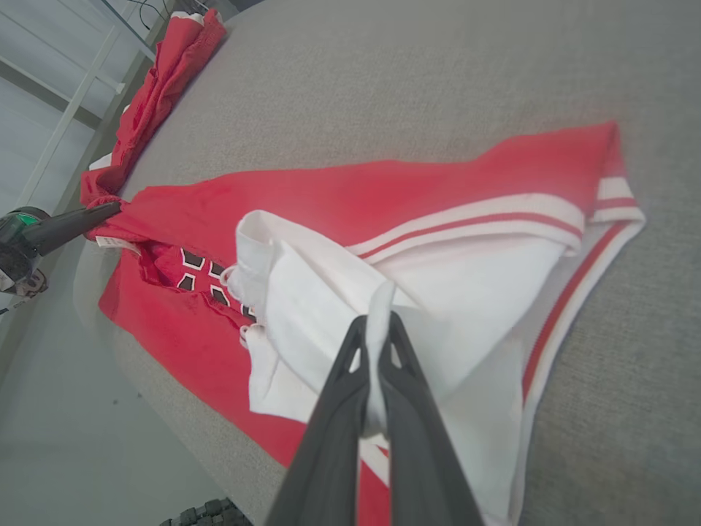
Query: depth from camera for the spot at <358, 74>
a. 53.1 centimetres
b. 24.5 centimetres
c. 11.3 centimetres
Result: b
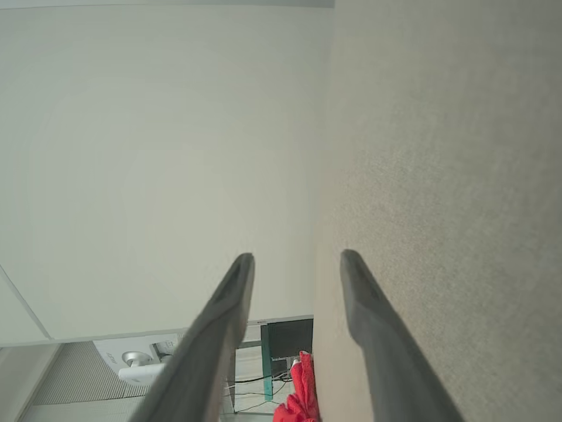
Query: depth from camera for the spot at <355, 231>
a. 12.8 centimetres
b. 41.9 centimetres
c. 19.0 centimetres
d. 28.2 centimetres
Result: d
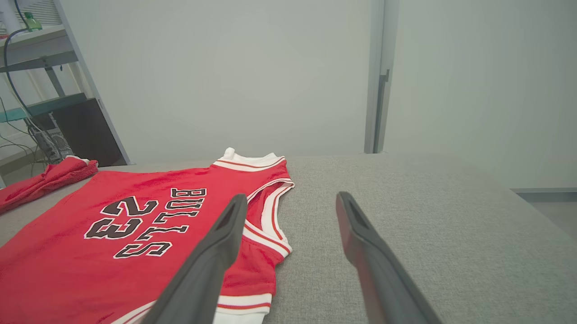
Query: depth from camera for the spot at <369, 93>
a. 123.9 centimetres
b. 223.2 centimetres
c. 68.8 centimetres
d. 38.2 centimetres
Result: c
